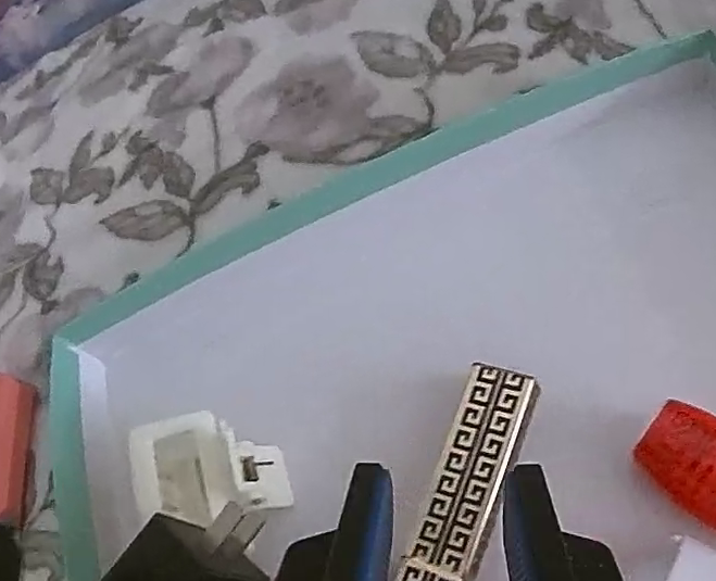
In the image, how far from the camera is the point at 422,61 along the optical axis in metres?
0.294

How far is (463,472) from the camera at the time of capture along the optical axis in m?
0.188

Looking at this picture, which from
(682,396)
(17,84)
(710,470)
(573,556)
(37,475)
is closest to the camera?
(573,556)

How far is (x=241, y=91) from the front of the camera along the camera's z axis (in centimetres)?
33.1

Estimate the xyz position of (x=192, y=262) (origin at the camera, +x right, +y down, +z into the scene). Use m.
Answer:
(-0.064, -0.011, 0.251)

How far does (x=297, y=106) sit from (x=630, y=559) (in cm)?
24.1

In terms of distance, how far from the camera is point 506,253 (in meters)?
0.232

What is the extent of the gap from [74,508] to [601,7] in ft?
1.007

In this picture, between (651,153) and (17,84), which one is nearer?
(651,153)

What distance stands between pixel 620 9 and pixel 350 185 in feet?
0.502

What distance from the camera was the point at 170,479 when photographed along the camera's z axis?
0.694 feet

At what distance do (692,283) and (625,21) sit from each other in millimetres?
135

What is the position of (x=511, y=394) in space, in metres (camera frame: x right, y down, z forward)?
(0.045, 0.031, 0.193)

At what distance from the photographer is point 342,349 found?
0.239 metres

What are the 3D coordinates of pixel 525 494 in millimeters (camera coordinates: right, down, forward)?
(26, 32, 100)

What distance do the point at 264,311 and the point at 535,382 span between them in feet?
0.366

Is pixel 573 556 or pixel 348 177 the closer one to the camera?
pixel 573 556

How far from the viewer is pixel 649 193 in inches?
8.72

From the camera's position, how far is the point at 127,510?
0.244m

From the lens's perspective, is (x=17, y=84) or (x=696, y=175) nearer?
(x=696, y=175)

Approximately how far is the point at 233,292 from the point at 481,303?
0.326 ft

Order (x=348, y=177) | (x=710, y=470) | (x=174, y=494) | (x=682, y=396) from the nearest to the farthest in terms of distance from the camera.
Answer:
(x=710, y=470)
(x=682, y=396)
(x=174, y=494)
(x=348, y=177)

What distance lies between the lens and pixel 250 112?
1.052ft
